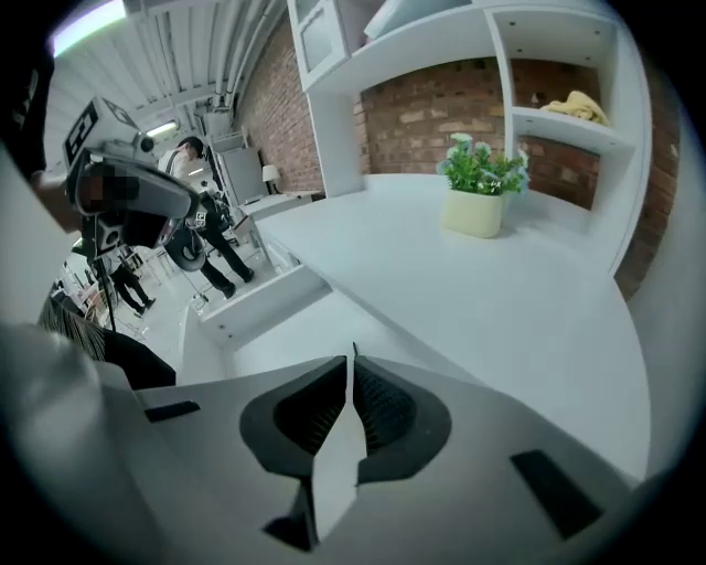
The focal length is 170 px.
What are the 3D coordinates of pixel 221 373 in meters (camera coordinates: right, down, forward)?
(-0.238, 0.179, 0.237)

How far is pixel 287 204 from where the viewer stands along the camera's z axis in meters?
1.164

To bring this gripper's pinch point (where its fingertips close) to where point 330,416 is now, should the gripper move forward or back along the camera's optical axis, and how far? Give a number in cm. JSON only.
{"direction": "back", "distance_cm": 2.1}

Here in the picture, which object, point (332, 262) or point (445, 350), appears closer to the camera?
point (445, 350)

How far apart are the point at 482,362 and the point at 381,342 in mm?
180

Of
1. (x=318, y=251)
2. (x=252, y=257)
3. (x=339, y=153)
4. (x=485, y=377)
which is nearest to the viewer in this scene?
(x=485, y=377)

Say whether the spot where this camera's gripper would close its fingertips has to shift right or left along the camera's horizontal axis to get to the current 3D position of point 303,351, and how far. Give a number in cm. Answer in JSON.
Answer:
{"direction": "left", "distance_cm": 7.6}

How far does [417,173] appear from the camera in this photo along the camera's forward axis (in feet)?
2.177

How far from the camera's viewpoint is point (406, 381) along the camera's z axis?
72 mm

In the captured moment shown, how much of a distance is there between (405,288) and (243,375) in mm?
315

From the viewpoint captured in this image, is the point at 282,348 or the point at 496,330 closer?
the point at 496,330

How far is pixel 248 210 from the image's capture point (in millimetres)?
1220

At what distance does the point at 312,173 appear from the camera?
4.295ft

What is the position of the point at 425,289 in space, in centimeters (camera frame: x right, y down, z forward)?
(9.1, 1.5, 18.9)

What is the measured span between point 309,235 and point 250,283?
169.6 cm

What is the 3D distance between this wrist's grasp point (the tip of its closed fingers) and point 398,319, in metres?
0.081

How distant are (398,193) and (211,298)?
2172mm

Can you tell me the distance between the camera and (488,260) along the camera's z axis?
209mm

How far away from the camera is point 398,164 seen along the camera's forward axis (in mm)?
707

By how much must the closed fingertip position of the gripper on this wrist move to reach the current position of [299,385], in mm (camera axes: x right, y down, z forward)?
(-16, -2, -39)

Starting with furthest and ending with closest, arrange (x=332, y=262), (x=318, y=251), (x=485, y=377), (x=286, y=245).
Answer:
(x=286, y=245), (x=318, y=251), (x=332, y=262), (x=485, y=377)

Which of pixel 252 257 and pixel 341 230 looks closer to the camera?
pixel 341 230

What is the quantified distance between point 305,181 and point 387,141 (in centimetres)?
103.5

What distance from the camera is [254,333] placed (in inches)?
12.73

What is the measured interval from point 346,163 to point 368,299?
0.816 metres

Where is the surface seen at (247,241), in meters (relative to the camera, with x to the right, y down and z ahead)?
(-1.951, -0.689, 2.862)

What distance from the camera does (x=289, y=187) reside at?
5.831 feet
